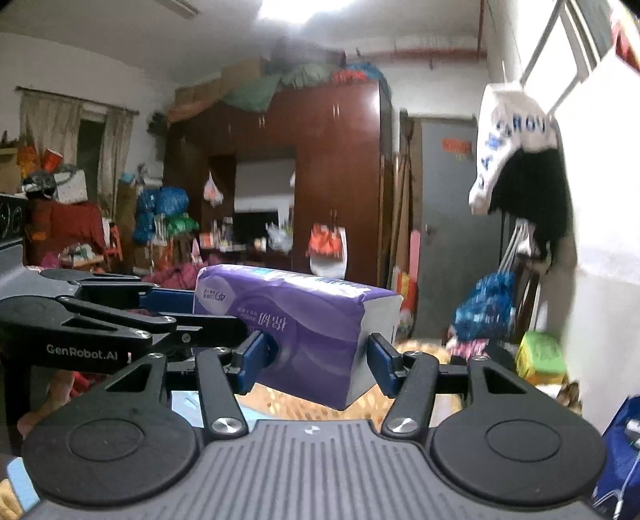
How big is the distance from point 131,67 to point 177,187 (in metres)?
1.980

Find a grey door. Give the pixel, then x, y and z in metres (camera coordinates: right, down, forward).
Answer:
[444, 223], at (1.107, -0.382, 2.413)

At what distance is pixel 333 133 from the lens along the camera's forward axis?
239.5cm

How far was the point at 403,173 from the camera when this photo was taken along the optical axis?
2590mm

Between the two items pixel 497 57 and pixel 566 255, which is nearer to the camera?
pixel 566 255

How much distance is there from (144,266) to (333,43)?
3.249 m

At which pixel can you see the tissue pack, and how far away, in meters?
[303,315], 0.136 meters

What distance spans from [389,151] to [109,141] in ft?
10.917

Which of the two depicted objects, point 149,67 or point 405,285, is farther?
point 149,67

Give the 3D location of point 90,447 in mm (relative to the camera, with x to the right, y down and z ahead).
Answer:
(-46, 36, 38)

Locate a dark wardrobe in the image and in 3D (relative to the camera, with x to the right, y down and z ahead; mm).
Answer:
(320, 180), at (27, -753, 2500)

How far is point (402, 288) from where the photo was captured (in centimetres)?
248.4

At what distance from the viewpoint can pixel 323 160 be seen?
246.2 cm

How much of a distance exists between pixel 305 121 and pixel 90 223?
2.440 meters

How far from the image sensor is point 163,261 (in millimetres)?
2783

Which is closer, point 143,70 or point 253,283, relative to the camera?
point 253,283

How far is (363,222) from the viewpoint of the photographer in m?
2.393

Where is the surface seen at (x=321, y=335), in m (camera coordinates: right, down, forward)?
(0.002, 0.030, 0.131)

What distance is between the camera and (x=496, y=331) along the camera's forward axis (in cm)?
125.6

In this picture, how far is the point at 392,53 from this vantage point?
2429 mm
